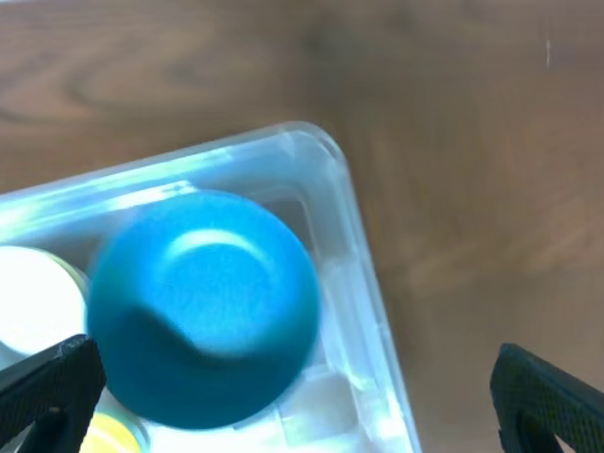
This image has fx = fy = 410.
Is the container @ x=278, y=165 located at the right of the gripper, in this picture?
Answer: no
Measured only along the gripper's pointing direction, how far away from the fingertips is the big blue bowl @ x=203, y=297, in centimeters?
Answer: 20.6
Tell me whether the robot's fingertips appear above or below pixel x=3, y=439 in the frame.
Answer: above
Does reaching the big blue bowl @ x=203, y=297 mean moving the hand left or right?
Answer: left
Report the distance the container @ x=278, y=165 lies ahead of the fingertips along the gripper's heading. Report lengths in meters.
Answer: 0.230
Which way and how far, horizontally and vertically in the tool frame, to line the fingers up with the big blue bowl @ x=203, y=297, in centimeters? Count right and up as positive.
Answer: -7.3, -12.1
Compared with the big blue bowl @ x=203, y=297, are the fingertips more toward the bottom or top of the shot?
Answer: bottom
